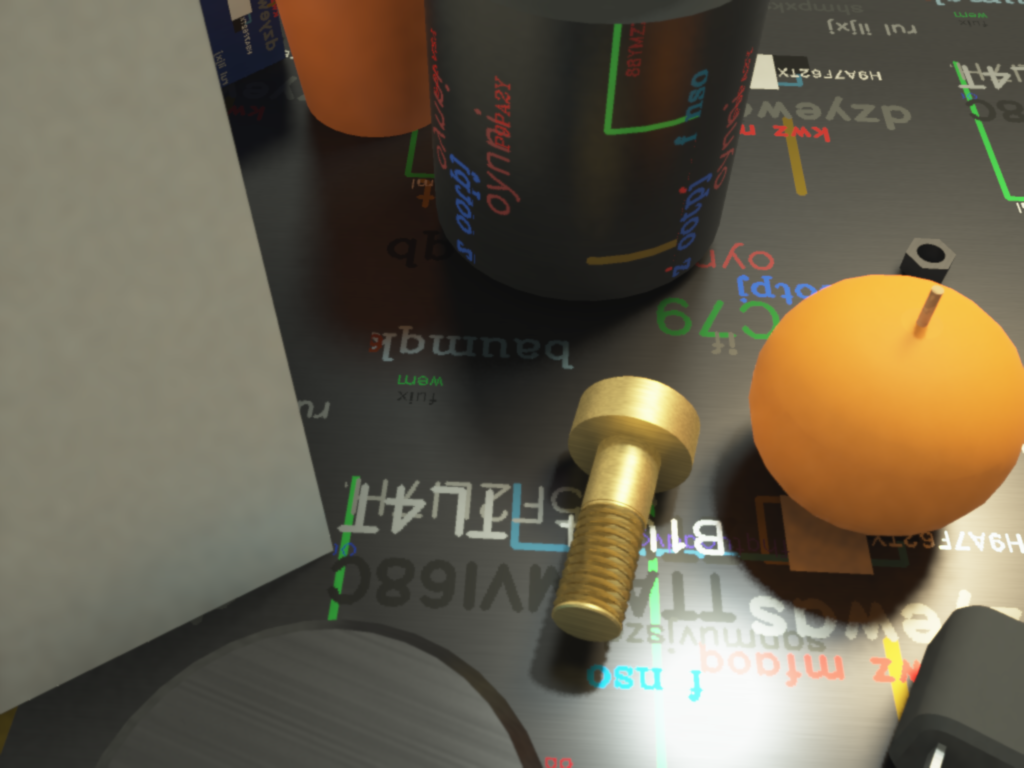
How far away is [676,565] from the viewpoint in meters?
0.247

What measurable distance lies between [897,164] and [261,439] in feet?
0.787

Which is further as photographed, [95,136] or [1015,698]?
[1015,698]

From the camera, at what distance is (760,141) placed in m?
0.350

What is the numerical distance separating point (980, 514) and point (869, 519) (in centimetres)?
4.9

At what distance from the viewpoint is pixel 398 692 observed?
0.624 ft

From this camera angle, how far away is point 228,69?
1.186ft

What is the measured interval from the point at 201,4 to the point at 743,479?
9.14 inches

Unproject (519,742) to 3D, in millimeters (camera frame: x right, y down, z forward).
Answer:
(1, 65, 186)

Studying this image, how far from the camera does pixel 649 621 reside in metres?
0.238

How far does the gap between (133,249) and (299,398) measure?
122 mm

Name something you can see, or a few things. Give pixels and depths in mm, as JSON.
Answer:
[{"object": "nut", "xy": [930, 254], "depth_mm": 312}]

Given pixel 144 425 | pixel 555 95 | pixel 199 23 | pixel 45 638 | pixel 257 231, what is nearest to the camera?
pixel 199 23

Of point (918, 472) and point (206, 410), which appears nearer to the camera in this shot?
point (206, 410)

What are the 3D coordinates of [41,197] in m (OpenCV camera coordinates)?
(-0.066, -0.026, 0.144)

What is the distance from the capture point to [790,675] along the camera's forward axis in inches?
9.05

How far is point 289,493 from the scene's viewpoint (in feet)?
0.732

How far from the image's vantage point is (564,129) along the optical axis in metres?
0.248
